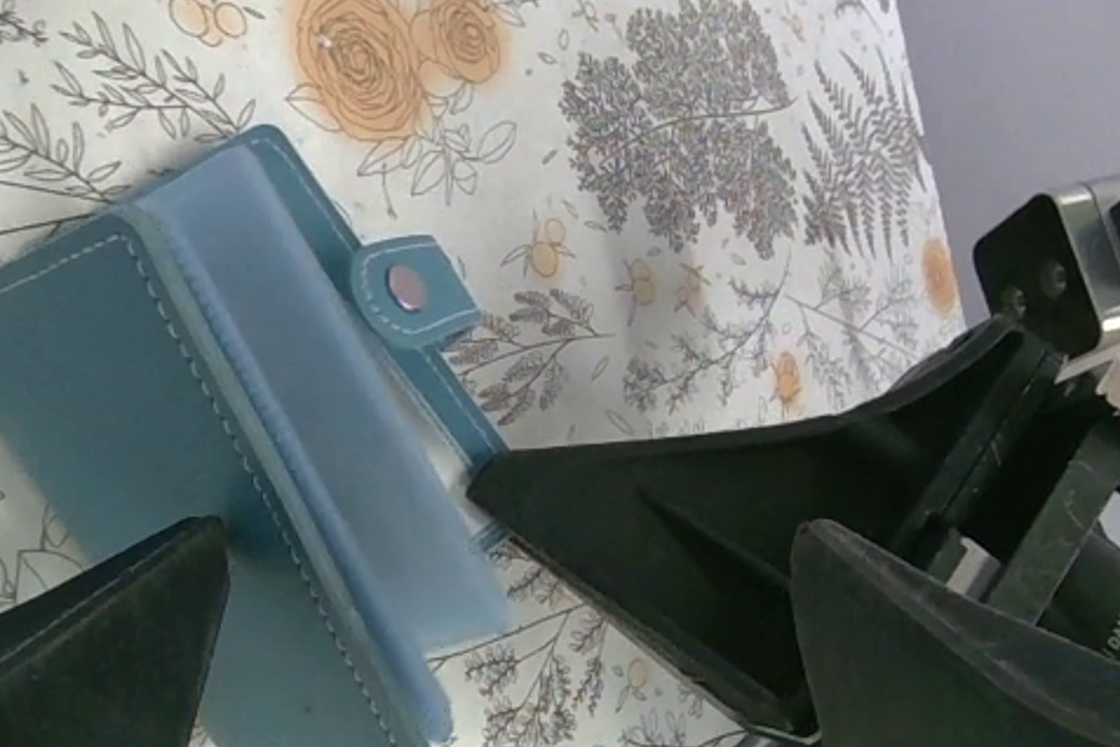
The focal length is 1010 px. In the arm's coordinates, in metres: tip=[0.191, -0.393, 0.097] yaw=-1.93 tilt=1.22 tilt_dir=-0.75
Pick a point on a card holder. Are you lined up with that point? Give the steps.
Card holder: pixel (165, 351)
Where the gripper would land if lowered straight down: (199, 557)
Offset right in the image ≈ -0.043 m
Offset up in the image ≈ 0.026 m
Image right, in the arm's axes = (cos(yaw), sin(yaw)) = (cos(-1.93), sin(-1.93)) = (-0.352, -0.936)
Image up, in the arm's axes = (-sin(yaw), cos(yaw)) = (0.936, -0.352)
Move = offset right × image right + offset up × image up = -0.043 × (-0.352, -0.936) + 0.026 × (0.936, -0.352) = (0.039, 0.031) m
Goal = tip + move = (0.191, -0.393) + (0.039, 0.031) = (0.230, -0.362) m
Distance to move = √(0.039² + 0.031²) = 0.050 m
Lined up (within 0.02 m)? 0.050 ≥ 0.02, so no
